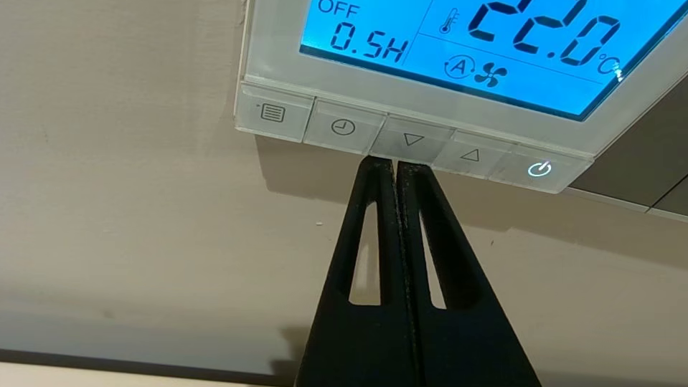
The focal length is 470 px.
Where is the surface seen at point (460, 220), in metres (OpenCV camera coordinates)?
(0.042, 0.010, 0.167)

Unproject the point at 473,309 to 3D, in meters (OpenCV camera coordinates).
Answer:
(0.023, 0.020, 0.082)

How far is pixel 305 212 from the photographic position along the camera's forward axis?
6.55 inches

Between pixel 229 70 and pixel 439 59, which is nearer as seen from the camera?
pixel 439 59

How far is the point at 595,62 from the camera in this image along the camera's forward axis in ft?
0.30

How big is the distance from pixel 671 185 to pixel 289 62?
0.11 m

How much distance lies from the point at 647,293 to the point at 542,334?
60 mm

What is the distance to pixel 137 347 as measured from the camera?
27.6 centimetres

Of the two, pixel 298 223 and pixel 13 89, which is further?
pixel 298 223

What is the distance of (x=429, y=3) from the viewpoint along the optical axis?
84 mm

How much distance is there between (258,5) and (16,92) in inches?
3.28

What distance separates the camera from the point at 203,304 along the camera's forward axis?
0.23 m

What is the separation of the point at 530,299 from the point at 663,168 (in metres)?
0.11

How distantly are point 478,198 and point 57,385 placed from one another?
219 mm

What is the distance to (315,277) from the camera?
206mm

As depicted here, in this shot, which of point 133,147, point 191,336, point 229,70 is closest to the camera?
point 229,70

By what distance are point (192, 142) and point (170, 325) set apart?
15.0cm

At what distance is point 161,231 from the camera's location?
0.18 metres

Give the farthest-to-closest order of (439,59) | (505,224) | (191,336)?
(191,336) > (505,224) > (439,59)

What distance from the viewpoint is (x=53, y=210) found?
0.560 ft

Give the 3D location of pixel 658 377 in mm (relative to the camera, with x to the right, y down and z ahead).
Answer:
(209, 122, 304)

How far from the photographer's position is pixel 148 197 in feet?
0.53

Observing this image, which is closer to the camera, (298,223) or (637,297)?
(298,223)
